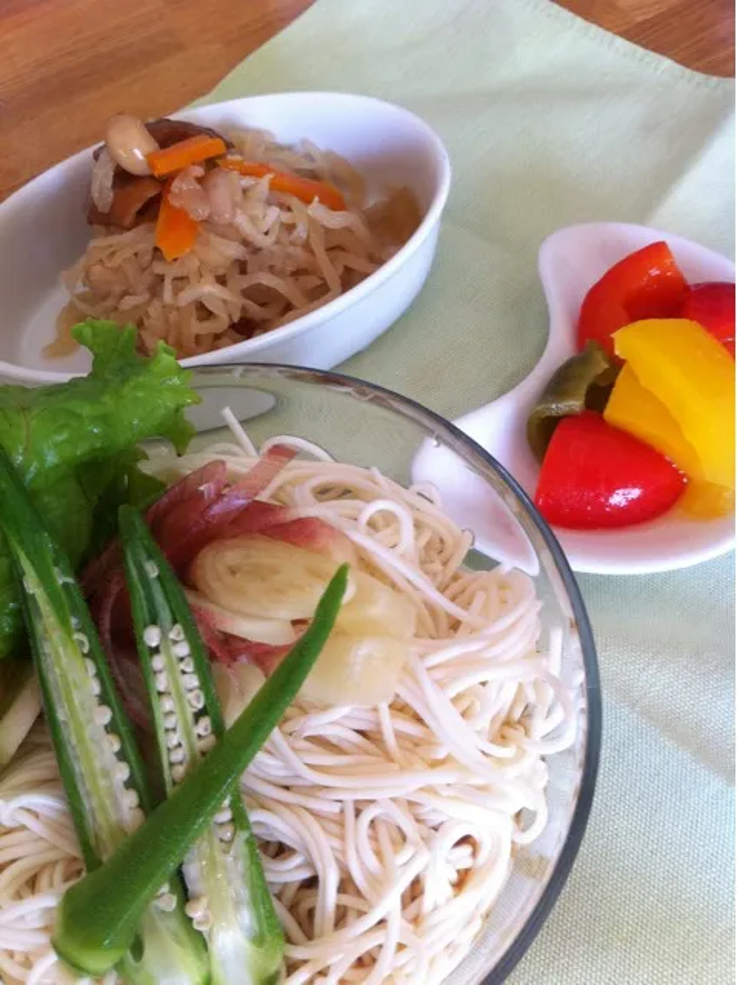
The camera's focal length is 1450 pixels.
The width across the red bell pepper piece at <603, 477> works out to 2.6cm.
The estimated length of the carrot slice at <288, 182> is 3.9cm.
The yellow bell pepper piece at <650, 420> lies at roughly 35.6cm from the camera.
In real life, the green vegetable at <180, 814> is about 8.7cm long.
